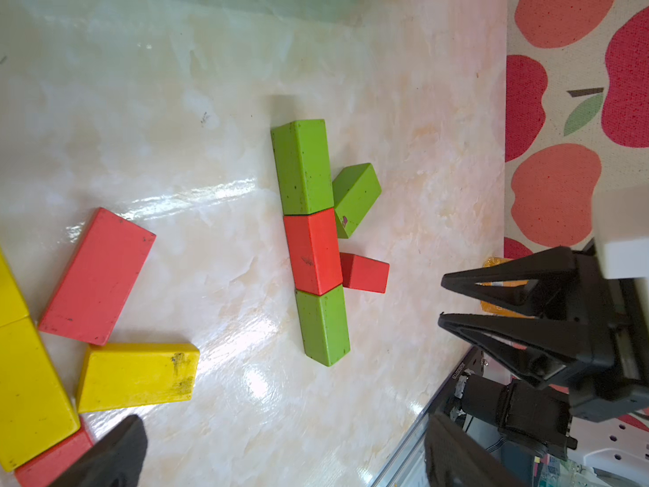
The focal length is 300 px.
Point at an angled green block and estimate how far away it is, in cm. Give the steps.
Location: (321, 310)
Edge pixels: (319, 296), (328, 366)
Size in the image = sqrt((328 - 319)^2 + (366 - 296)^2) = 71 px
True size: about 5.8 cm
Distance = focal length * true size / size in the image = 300 * 5.8 / 71 = 24.5 cm
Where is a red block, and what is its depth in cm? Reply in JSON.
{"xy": [97, 282], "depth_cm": 14.9}
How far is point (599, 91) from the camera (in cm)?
49.0
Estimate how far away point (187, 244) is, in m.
0.19
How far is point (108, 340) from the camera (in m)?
0.17
